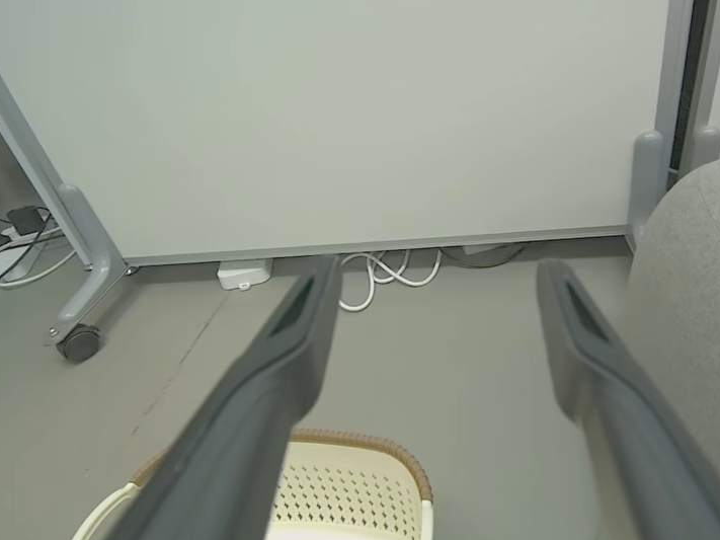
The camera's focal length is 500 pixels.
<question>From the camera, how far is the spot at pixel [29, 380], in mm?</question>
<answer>Approximately 909 millimetres.</answer>
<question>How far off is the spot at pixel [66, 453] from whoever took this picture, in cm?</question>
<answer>Approximately 76.2 centimetres.</answer>
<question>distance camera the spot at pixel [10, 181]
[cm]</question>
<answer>Approximately 174.2 centimetres.</answer>
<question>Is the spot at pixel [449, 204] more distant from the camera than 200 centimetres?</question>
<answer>No.</answer>
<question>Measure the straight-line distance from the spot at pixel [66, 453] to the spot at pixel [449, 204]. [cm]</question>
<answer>Approximately 65.8 centimetres.</answer>
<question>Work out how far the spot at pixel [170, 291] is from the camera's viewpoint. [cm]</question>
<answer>Approximately 101.7 centimetres.</answer>
